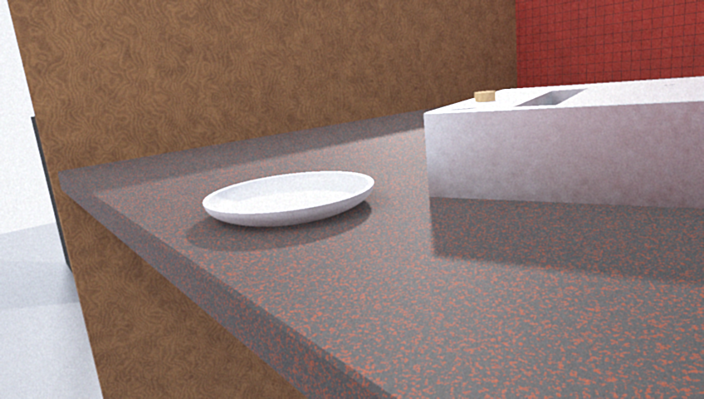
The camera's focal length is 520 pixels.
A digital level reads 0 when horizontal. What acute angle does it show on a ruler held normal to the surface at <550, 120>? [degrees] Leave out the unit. 0
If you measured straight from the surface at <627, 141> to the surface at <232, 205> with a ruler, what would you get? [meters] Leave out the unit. 0.294
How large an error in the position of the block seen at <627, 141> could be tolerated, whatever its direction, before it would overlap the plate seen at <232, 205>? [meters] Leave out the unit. 0.043
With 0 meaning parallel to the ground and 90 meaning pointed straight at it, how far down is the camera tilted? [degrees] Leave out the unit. 14
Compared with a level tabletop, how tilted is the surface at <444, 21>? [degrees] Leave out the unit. 90
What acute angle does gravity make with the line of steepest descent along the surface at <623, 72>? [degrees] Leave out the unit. 0
